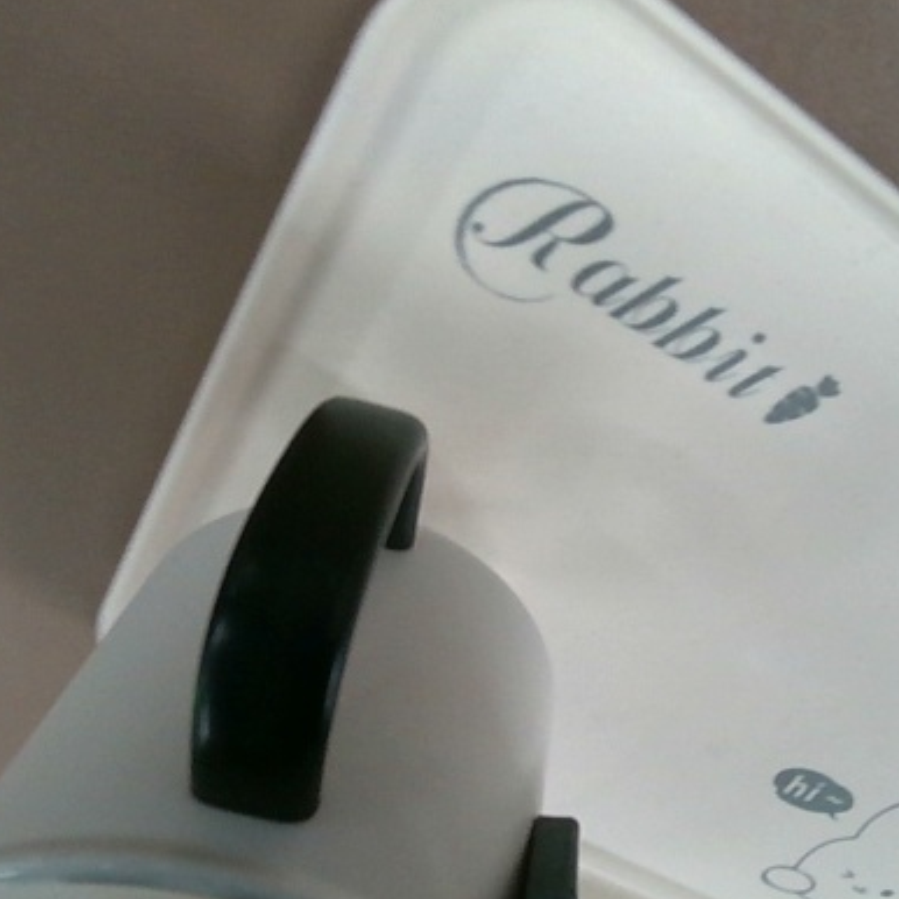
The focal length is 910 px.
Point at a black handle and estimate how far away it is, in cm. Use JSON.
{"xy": [299, 611], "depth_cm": 10.5}
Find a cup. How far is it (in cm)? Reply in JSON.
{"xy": [427, 690], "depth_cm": 13.7}
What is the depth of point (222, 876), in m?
0.11
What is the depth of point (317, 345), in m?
0.19
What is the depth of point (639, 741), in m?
0.26
